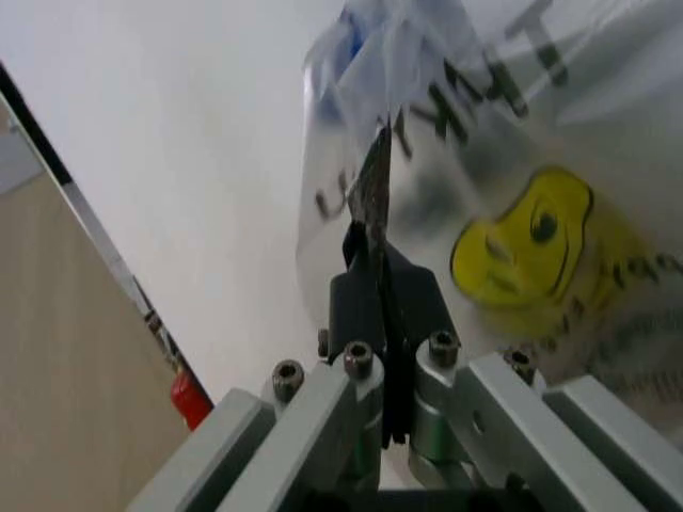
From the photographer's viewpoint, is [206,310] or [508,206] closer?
[508,206]

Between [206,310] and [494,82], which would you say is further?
[206,310]

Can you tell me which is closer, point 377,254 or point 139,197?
point 377,254

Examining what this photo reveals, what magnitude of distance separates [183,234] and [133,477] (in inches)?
59.28

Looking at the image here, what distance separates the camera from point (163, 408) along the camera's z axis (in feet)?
5.821

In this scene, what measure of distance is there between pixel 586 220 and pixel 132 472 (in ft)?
6.437

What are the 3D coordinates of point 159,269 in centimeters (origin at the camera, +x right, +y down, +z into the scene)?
(-34.7, 1.5, 66.5)

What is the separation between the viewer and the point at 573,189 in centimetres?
18.8

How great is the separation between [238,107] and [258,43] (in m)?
0.064

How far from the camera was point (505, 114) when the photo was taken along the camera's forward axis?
0.642 feet

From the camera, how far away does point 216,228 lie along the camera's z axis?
483 mm

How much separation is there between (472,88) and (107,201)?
28.49 inches

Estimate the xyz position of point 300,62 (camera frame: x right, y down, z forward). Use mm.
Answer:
(-33, -127, 297)

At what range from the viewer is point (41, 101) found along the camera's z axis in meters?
0.651

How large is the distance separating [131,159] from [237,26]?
0.337m

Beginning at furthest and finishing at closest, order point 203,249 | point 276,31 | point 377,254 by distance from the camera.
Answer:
point 203,249, point 276,31, point 377,254

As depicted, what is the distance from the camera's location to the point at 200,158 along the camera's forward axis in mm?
443

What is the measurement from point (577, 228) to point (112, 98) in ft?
1.971

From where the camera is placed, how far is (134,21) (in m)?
0.415

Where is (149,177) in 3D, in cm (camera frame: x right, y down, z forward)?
(-29.9, -9.7, 54.4)

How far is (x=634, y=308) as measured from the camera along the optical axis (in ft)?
0.648

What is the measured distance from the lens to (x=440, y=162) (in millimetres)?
221

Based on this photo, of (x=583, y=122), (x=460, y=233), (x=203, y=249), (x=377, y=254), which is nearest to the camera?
(x=377, y=254)
